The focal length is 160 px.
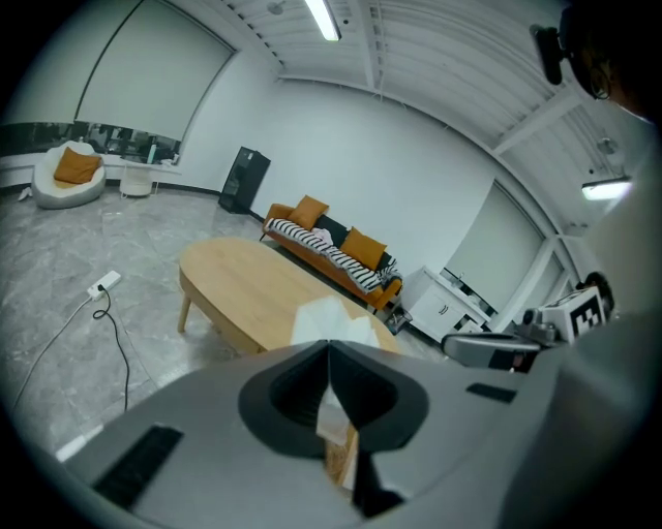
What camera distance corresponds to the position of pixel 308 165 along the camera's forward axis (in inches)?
83.16

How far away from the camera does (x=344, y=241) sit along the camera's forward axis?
77.64 inches

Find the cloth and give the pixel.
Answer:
[331, 315]

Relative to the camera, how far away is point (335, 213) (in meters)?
2.152

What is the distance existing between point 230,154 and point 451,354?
11.915 feet

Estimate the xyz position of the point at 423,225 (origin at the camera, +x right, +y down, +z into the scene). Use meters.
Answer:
(1.279, -0.507, 1.843)

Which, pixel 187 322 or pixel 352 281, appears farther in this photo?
pixel 352 281

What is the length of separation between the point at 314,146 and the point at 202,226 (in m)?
1.909

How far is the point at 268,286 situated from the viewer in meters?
0.557

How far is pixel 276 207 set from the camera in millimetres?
1708

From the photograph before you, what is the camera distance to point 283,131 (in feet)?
6.844

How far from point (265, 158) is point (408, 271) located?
9.069 ft

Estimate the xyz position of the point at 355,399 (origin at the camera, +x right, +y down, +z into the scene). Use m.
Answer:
(0.016, 0.079, 0.073)

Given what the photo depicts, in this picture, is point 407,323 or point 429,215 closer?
point 407,323

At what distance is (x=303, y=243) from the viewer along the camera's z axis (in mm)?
1645

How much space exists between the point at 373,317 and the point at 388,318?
1152mm

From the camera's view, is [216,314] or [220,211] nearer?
[216,314]

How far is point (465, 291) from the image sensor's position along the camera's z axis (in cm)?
192.4
